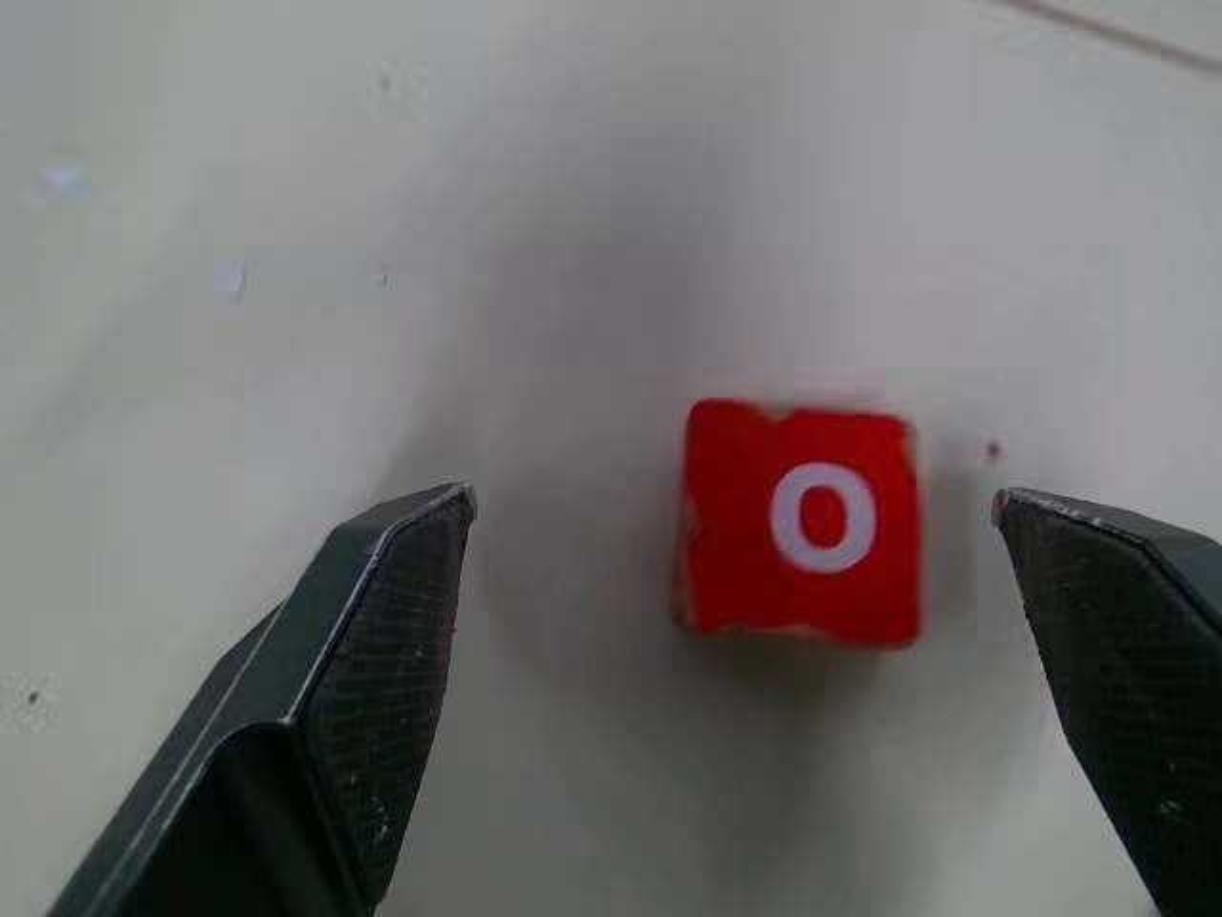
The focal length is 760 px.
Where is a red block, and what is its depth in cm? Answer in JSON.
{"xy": [799, 533], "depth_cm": 9.5}
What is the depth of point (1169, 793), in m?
0.068
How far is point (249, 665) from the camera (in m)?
0.062
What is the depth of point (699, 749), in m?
0.097
